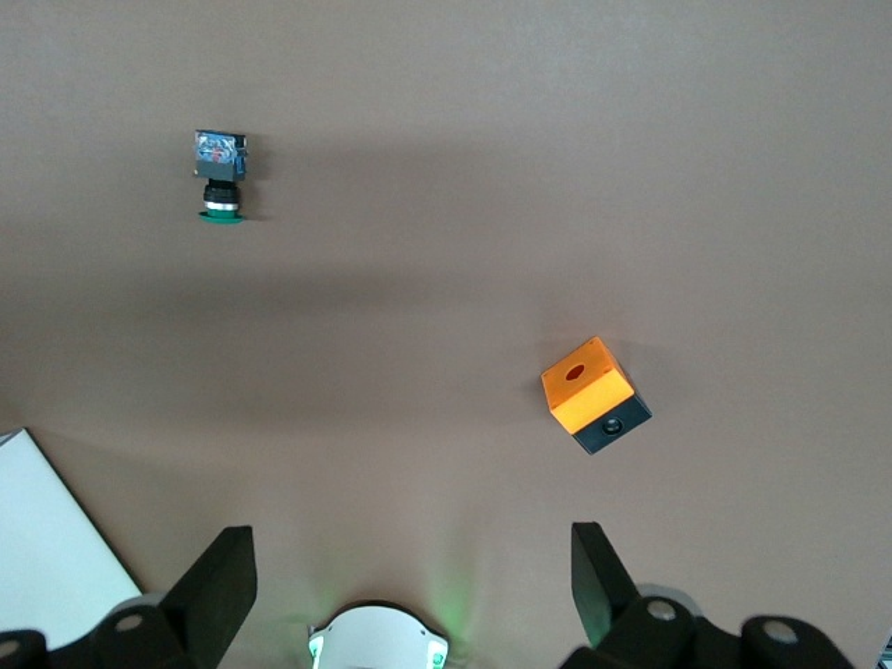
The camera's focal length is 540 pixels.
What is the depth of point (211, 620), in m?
0.122
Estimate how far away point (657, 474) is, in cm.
62.0
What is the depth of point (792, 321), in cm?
53.8
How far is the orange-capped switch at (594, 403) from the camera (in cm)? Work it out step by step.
True size ≈ 9.5 cm
Edge pixels: (564, 357), (617, 437)
Apparent size = sqrt((617 - 564)^2 + (437 - 357)^2) = 96 px
Distance from the camera = focal length * true size / apparent size = 540 * 9.5 / 96 = 53.4 cm
